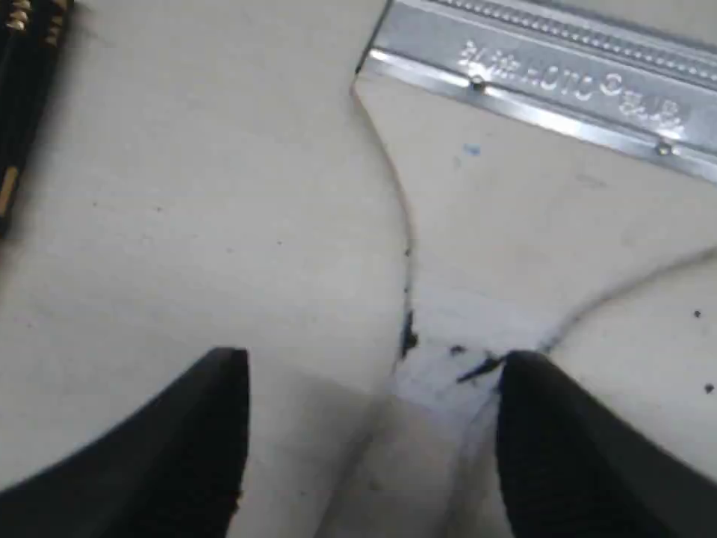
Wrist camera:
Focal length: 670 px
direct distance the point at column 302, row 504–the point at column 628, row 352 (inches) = 3.1
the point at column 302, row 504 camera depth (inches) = 5.9
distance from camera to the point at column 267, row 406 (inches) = 6.1
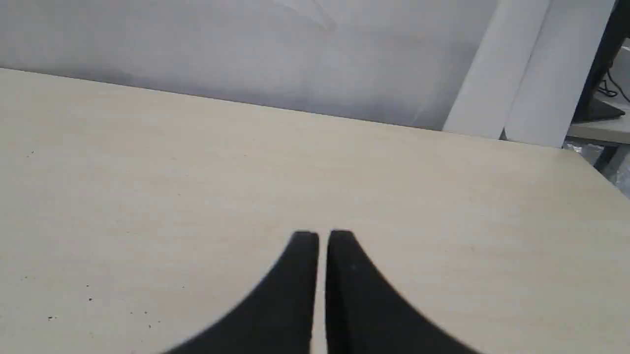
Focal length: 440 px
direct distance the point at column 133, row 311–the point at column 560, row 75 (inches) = 26.0
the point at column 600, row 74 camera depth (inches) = 29.4
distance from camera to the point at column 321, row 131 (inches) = 26.0
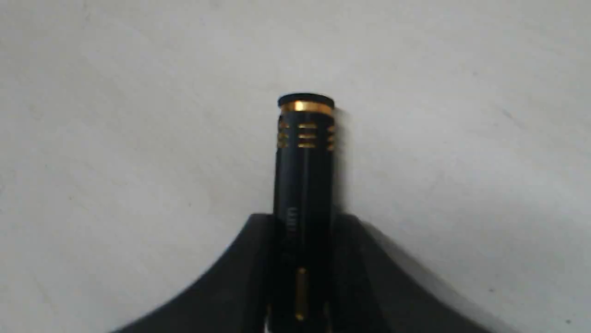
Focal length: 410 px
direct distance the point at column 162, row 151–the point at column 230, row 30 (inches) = 1.9
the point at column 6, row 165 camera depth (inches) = 7.1
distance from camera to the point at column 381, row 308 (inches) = 2.7
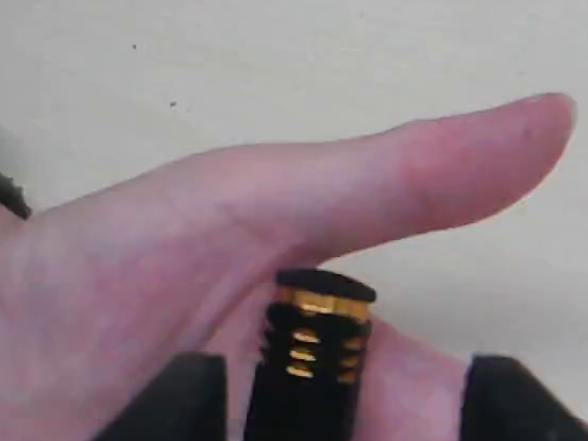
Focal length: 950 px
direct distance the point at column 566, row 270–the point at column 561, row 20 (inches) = 3.2
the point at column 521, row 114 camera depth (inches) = 5.7
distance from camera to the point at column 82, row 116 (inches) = 11.5
